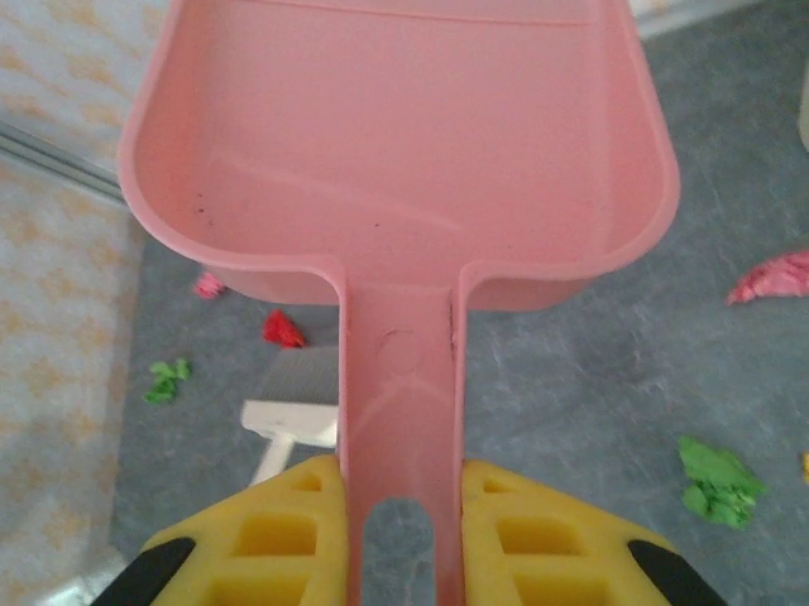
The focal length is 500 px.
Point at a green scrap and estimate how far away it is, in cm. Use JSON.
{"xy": [723, 493], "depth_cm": 39.4}
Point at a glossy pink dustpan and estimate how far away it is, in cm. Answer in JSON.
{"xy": [411, 163], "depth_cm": 15.0}
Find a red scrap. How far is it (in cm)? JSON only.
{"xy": [282, 333], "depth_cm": 62.9}
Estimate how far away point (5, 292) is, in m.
0.699
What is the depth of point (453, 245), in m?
0.142
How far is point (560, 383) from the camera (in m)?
0.490
